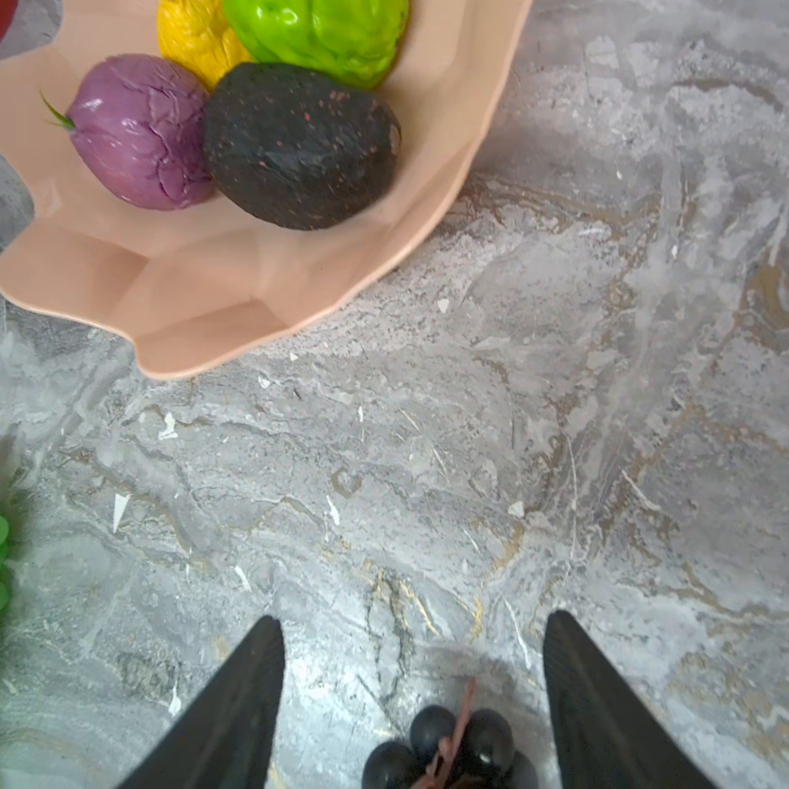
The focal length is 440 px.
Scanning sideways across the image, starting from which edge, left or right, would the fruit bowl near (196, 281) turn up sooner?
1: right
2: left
2
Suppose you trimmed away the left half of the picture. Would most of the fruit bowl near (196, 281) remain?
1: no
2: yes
1
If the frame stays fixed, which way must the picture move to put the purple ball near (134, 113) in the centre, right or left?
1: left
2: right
2
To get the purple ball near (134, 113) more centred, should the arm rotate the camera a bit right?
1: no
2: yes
1
